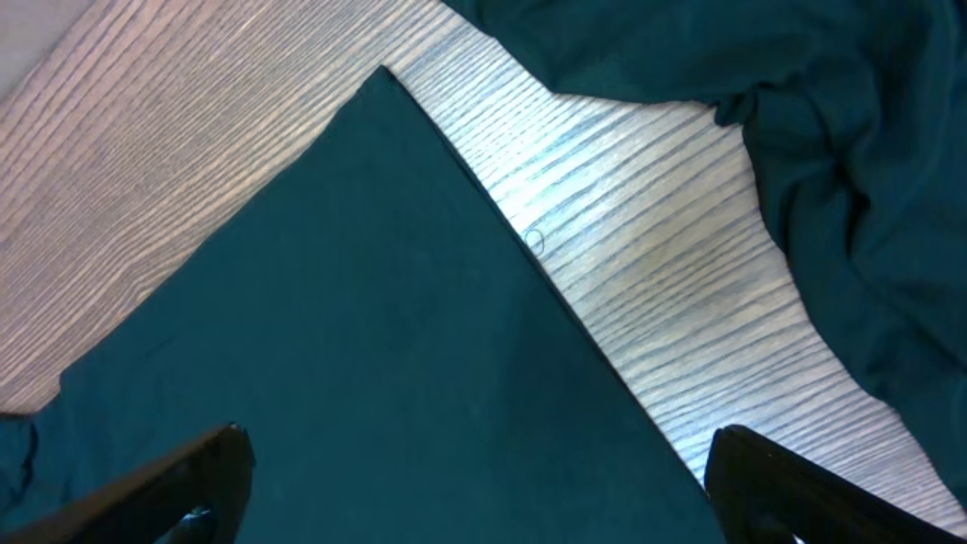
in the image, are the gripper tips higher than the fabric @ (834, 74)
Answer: No.
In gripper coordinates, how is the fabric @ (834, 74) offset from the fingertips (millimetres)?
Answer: Right by 159 mm, up by 61 mm, forward by 164 mm.
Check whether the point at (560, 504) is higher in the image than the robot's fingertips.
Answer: No.
